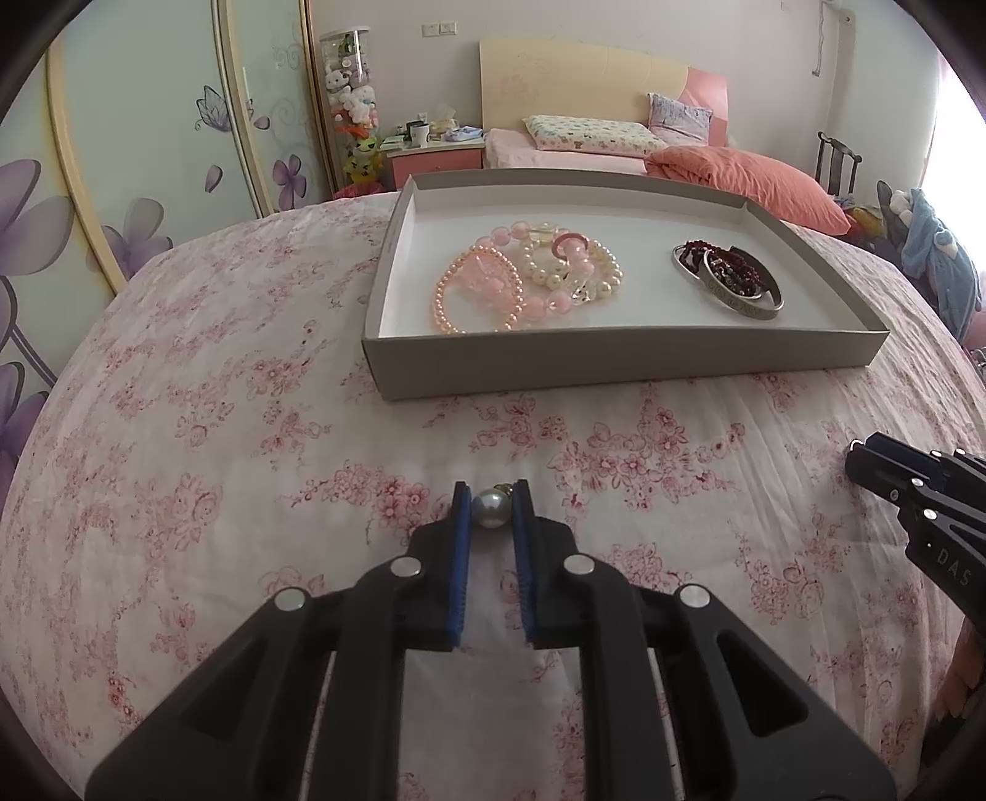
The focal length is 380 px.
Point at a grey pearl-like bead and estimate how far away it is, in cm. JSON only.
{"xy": [491, 507], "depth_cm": 12.1}
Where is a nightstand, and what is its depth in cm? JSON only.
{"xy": [408, 162], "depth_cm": 154.3}
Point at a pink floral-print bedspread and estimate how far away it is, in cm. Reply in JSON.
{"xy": [214, 455], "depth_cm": 14.1}
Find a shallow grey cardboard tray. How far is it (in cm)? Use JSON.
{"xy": [436, 365], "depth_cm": 14.3}
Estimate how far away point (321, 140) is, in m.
1.560
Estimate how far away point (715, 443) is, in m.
0.142
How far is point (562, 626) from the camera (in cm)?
6.6
